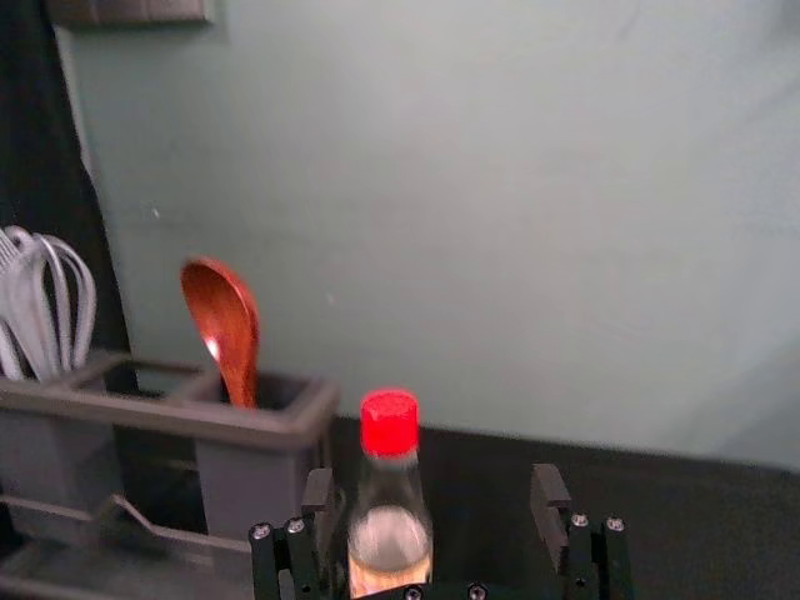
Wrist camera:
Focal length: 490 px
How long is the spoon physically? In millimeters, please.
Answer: It's about 78 mm long.
